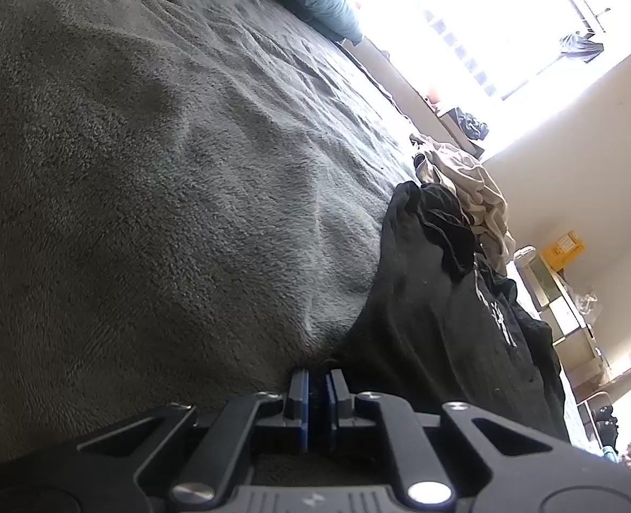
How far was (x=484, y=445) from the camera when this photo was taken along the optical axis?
7.0 centimetres

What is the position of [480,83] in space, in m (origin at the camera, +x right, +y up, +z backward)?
(1.233, 1.313, -2.654)

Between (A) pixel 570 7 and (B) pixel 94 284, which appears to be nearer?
(B) pixel 94 284

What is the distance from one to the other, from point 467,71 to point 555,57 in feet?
2.404

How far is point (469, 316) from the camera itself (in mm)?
347

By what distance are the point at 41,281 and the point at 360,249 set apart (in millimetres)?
188

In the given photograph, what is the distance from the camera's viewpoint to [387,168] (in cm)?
53.6

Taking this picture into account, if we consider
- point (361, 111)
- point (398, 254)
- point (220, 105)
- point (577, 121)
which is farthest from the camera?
point (577, 121)

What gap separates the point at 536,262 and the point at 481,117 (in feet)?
3.623

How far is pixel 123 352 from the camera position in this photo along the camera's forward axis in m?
0.111

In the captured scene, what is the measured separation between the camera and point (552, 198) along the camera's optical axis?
223.5 cm

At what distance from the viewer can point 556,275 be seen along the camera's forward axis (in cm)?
215.0

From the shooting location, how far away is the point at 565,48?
7.177ft

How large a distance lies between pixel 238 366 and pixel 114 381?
0.045 meters

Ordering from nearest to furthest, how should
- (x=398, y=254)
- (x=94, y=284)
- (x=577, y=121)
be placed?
(x=94, y=284) < (x=398, y=254) < (x=577, y=121)

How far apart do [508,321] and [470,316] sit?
0.229 m

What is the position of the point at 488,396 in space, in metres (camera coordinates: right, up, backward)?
(0.129, -0.102, -0.266)

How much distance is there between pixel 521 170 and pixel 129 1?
2.487 m

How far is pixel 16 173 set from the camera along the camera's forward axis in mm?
105

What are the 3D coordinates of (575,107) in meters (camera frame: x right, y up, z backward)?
(1.599, 0.953, -1.988)

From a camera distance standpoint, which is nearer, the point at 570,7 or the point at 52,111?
the point at 52,111

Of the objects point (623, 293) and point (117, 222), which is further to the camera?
point (623, 293)

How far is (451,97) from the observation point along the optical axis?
8.296 ft
